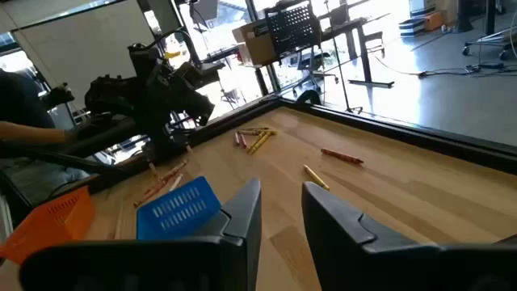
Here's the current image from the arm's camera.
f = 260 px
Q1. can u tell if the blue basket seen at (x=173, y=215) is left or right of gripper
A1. left

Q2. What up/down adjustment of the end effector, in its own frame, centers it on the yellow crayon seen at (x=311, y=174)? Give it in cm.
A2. 14.1 centimetres down

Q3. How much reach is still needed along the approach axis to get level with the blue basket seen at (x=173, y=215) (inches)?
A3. 10.2 inches

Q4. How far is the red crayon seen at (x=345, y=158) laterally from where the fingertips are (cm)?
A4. 13.0 centimetres to the right

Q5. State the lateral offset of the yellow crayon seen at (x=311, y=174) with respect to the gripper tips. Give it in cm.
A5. 7.0 centimetres to the right

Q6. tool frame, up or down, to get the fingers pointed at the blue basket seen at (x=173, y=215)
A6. down

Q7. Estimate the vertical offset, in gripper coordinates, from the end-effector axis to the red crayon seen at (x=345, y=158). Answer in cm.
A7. 12.1 centimetres down

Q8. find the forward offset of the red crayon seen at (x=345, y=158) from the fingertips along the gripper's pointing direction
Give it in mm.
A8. 317 millimetres

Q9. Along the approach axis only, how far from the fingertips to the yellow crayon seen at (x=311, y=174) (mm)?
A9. 296 millimetres

